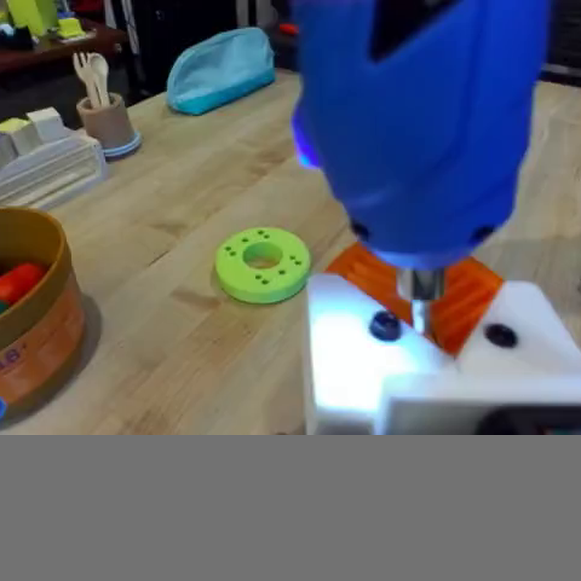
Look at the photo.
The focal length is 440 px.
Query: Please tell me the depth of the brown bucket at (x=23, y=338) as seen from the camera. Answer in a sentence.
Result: Measured from the camera, the brown bucket at (x=23, y=338) is 26.9 centimeters away.
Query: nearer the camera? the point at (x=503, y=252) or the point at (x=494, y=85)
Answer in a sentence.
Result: In this photo, of the point at (x=503, y=252) and the point at (x=494, y=85), the one closer to the camera is the point at (x=494, y=85).
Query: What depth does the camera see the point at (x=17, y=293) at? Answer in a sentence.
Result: The z-distance from the camera to the point at (x=17, y=293) is 31.6 centimeters.
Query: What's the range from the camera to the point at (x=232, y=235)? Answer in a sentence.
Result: The distance between the lens and the point at (x=232, y=235) is 46.3 centimeters.
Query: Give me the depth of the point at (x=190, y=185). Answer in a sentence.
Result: The range from the camera to the point at (x=190, y=185) is 54.1 centimeters.
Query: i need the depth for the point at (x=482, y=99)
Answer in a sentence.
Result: Relative to the camera, the point at (x=482, y=99) sits at a depth of 9.3 centimeters.
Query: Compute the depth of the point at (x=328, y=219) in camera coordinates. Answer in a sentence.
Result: Looking through the camera, the point at (x=328, y=219) is about 48.5 centimeters away.
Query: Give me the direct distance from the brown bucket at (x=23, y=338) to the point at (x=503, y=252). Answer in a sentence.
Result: Between the brown bucket at (x=23, y=338) and the point at (x=503, y=252), the distance is 41.6 centimeters.
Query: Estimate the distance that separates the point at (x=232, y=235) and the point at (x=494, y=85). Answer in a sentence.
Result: The direct distance between the point at (x=232, y=235) and the point at (x=494, y=85) works out to 38.7 centimeters.
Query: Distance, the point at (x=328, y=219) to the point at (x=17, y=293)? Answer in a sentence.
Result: The Euclidean distance from the point at (x=328, y=219) to the point at (x=17, y=293) measures 29.8 centimeters.
